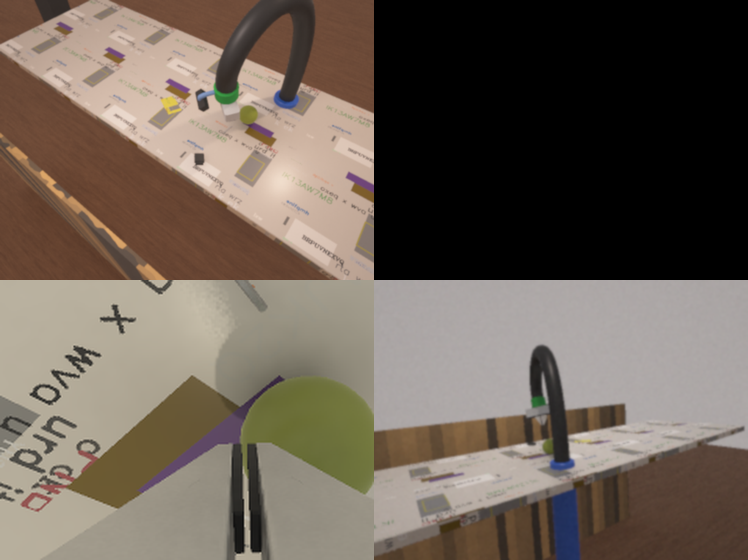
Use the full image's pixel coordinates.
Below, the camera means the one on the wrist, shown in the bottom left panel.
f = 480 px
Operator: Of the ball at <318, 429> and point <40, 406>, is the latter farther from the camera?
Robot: Yes
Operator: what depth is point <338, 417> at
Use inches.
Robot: Approximately 7.7 inches
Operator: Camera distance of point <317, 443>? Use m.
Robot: Approximately 0.193 meters
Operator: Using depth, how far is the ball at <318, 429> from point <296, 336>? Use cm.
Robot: Approximately 5.1 centimeters
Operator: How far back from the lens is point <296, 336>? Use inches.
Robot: Approximately 8.7 inches
